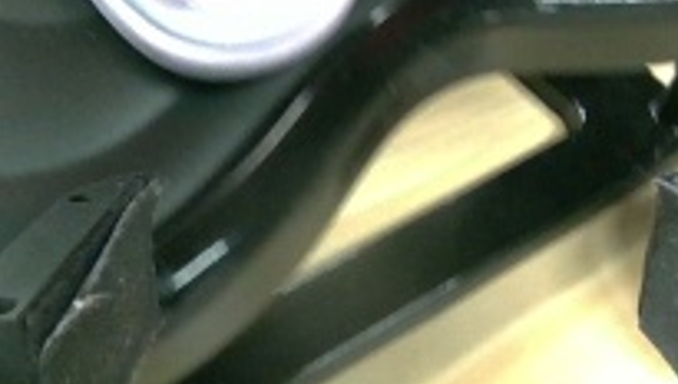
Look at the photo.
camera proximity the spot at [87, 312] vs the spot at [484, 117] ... the spot at [87, 312]
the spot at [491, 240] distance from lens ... 23.3 cm
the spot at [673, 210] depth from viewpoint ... 9.1 cm
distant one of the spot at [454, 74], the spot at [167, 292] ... the spot at [454, 74]
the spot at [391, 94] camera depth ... 13.6 cm
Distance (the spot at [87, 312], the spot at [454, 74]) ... 9.8 cm
